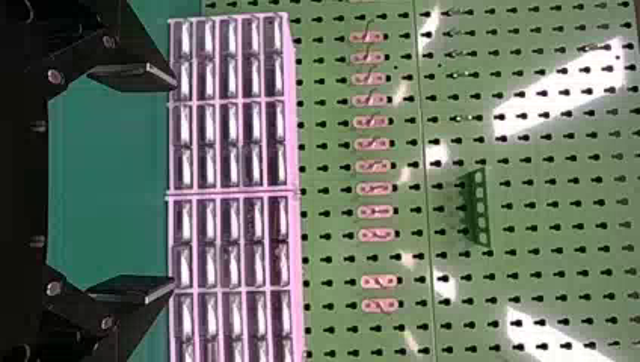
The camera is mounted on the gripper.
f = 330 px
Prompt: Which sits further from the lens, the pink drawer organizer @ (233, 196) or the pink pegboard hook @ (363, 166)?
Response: the pink pegboard hook

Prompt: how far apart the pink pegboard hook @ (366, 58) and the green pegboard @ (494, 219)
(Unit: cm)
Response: 44.1cm

